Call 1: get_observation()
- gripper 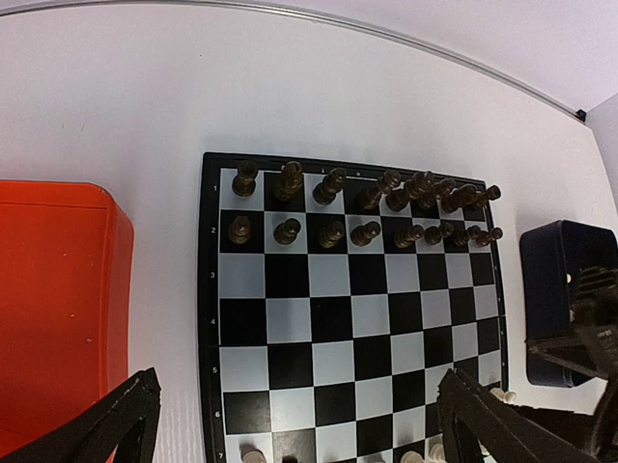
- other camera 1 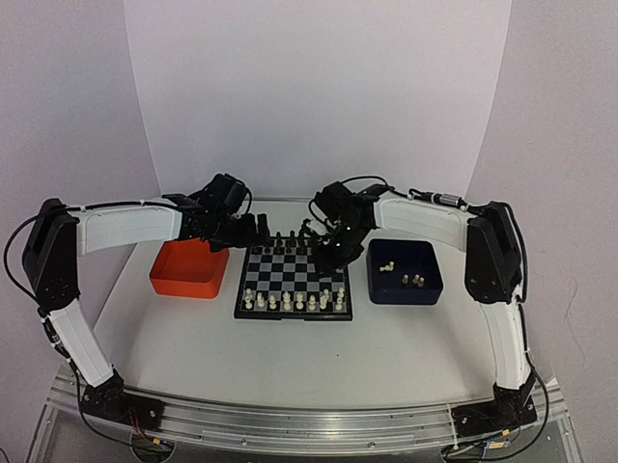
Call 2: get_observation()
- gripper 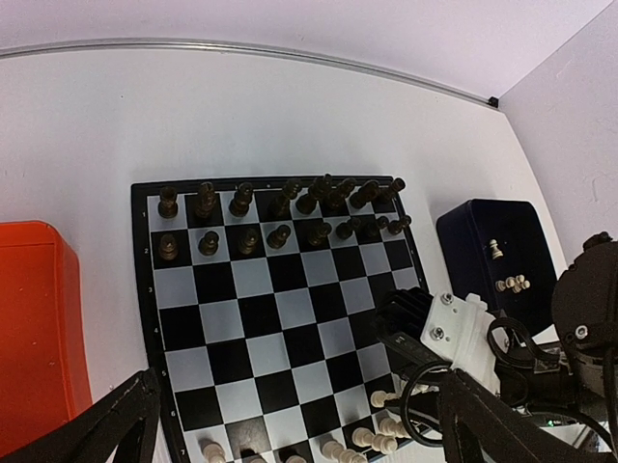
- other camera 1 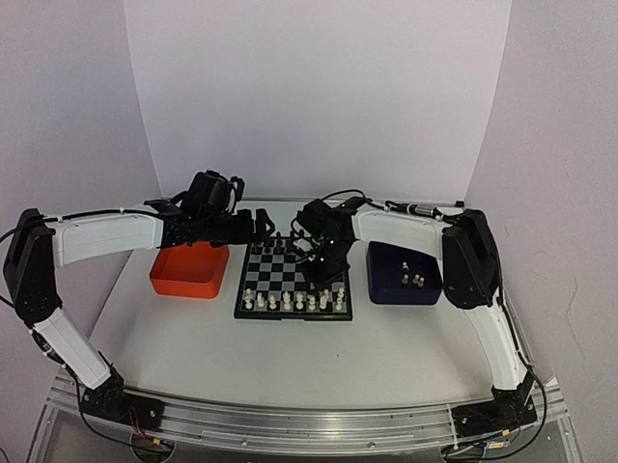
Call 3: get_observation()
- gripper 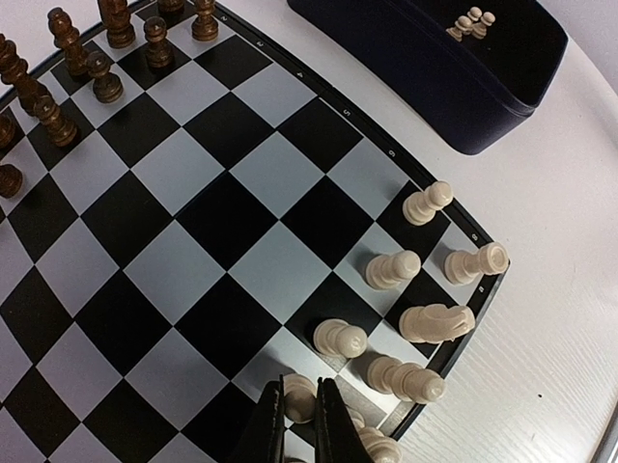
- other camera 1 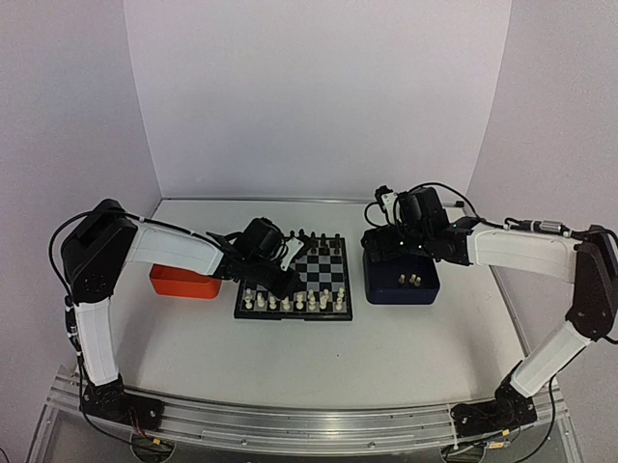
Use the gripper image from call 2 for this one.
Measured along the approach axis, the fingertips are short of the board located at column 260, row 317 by 0.140 metres.
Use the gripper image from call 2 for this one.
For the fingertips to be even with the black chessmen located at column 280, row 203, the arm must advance 0.205 metres.
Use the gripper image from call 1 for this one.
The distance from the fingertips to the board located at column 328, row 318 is 0.139 metres.
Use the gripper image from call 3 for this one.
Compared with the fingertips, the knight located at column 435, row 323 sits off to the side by 0.052 metres right.
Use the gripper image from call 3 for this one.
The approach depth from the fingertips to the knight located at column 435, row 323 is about 0.026 metres.
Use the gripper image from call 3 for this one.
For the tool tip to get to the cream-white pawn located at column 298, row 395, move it 0.000 metres left, 0.003 metres down and 0.002 metres forward.
